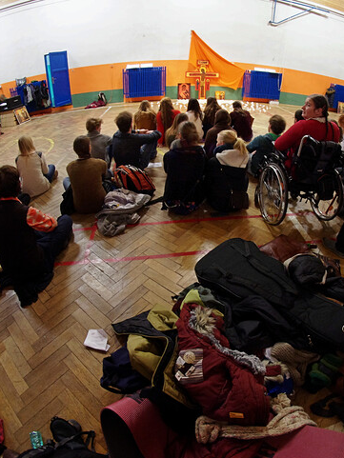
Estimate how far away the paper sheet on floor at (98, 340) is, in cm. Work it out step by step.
Edges: (83, 344), (109, 344)
Real size ≈ 19.8 cm
Size in the image = 109 - 83 = 26 px
Focal length ≈ 370 px
Depth = focal length * real size / size in the image = 370 * 19.8 / 26 = 281.8 cm
